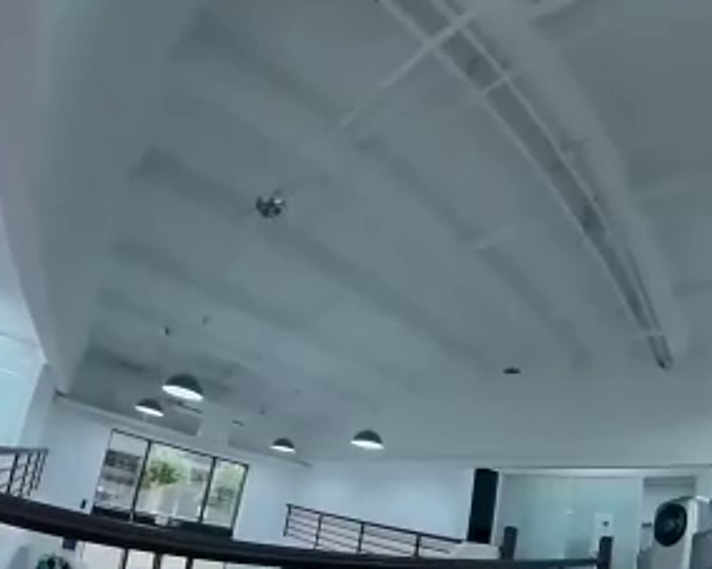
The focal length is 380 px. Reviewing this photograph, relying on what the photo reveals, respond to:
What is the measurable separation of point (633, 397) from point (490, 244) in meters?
3.203

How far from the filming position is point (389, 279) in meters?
4.191

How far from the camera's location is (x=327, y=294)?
15.280 ft

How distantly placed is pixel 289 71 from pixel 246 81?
0.302m

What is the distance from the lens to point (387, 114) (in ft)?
8.568

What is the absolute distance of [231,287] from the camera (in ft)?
15.688

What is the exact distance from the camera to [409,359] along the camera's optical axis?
5805 millimetres

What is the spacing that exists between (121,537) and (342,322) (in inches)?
171.79

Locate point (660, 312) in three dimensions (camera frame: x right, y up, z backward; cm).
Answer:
(304.3, -8.3, -329.2)

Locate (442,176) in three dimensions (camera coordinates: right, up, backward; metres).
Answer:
(0.648, 0.835, -2.965)

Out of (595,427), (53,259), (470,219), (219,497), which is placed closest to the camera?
(53,259)

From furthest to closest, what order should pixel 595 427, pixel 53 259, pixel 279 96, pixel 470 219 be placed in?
pixel 595 427
pixel 470 219
pixel 279 96
pixel 53 259

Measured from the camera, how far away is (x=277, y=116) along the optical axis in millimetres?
2740

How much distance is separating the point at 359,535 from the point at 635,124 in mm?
6568

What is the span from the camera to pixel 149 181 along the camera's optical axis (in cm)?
342.0

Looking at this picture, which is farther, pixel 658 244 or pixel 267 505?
pixel 267 505

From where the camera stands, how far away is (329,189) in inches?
129.10

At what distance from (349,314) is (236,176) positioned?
2.333 meters

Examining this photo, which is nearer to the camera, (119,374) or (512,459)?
(512,459)

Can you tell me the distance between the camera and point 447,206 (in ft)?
10.518

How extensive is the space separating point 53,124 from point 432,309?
398.1cm

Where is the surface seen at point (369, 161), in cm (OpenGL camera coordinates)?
(10.4, 93.7, -297.9)

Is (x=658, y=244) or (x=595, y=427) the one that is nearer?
(x=658, y=244)
